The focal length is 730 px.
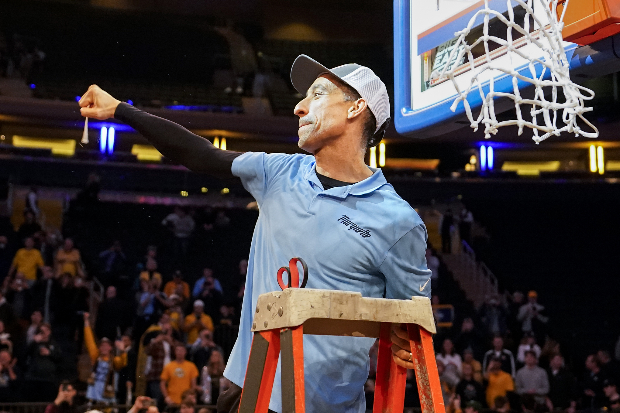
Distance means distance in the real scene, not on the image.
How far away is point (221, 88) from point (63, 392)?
10.6 metres

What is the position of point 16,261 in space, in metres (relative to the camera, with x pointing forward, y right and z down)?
(11.42, -4.58, 0.85)

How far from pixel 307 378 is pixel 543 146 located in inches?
669

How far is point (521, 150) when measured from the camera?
1897cm

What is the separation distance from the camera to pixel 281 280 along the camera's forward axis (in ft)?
7.29

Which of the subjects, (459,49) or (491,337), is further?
(491,337)

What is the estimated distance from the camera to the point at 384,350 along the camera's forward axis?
8.13ft

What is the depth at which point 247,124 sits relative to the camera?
1692 centimetres

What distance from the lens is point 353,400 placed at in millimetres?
2637

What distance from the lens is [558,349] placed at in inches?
435

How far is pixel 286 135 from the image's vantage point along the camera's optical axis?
17.0 metres

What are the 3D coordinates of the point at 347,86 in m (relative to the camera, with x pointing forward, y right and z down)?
(2.97, 0.15, -0.49)

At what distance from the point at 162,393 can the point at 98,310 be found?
2322mm

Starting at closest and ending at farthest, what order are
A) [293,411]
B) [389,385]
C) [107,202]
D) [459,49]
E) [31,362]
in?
[293,411] < [389,385] < [459,49] < [31,362] < [107,202]

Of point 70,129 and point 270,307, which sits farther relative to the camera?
point 70,129

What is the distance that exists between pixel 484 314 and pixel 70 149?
10369 millimetres

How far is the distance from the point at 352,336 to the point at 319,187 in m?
0.65

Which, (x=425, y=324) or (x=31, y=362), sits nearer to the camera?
(x=425, y=324)

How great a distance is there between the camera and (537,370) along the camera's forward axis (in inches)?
393

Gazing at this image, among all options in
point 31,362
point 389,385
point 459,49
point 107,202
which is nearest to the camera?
point 389,385

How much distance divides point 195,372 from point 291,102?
9151 millimetres

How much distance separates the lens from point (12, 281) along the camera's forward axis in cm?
1112

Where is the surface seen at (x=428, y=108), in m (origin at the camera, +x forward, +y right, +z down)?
(4.01, 0.65, -0.54)
